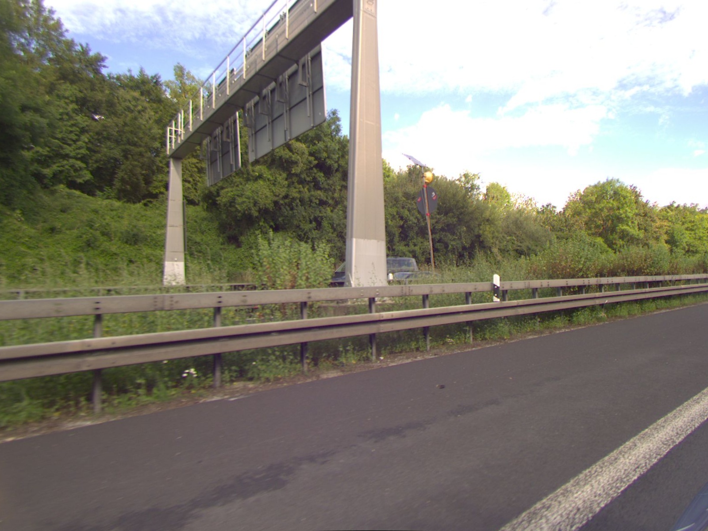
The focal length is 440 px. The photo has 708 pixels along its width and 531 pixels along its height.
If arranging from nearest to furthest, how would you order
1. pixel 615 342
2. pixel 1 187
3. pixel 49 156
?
pixel 615 342, pixel 1 187, pixel 49 156

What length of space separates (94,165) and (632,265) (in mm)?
34996

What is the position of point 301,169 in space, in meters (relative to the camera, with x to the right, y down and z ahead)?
(-3.29, -5.86, 27.81)

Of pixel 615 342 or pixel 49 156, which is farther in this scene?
pixel 49 156

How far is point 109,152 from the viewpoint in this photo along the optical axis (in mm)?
33802

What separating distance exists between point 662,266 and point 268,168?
851 inches

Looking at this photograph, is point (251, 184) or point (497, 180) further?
point (497, 180)

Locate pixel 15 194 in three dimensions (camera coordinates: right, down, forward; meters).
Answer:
(-18.13, -3.69, 24.34)

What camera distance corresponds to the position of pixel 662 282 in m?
16.5

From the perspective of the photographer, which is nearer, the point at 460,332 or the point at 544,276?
the point at 460,332

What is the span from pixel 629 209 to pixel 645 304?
166 feet

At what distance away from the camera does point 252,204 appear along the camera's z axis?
26.2m

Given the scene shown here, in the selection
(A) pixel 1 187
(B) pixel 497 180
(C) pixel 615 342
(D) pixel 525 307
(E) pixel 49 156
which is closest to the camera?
(C) pixel 615 342

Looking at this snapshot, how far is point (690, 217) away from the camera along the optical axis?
73514 millimetres

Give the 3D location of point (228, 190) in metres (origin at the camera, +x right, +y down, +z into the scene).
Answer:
(-7.58, -4.42, 27.00)

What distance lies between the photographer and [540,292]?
10742 millimetres

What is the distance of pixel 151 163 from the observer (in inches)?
1572

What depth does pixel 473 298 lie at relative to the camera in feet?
30.4

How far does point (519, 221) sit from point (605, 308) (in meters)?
40.3

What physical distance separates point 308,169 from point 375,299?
22.6m

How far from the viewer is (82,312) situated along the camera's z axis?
15.5ft

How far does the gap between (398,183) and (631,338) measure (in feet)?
104

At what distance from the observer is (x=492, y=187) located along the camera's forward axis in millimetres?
73144
